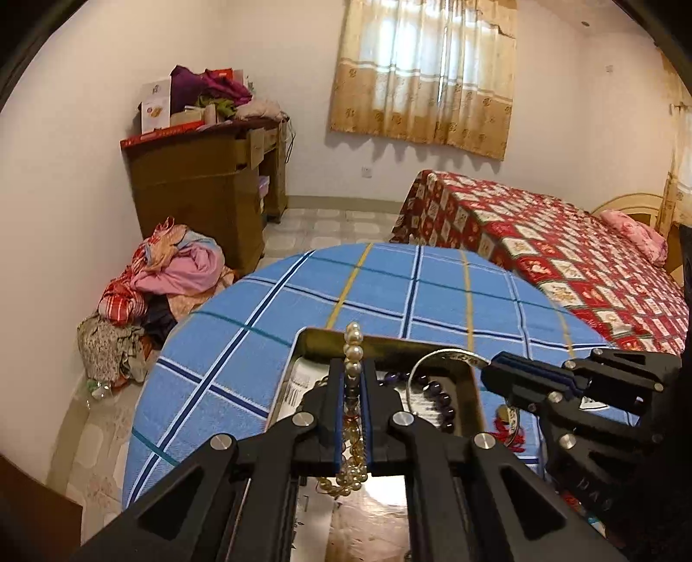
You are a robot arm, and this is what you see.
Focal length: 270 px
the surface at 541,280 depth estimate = 18 in
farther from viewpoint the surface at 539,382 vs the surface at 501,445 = the surface at 539,382
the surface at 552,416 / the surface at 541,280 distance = 19 in
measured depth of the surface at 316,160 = 76 in
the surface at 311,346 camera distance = 9 in
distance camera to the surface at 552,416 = 3 in
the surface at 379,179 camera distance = 81 in
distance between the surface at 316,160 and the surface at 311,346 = 82 in
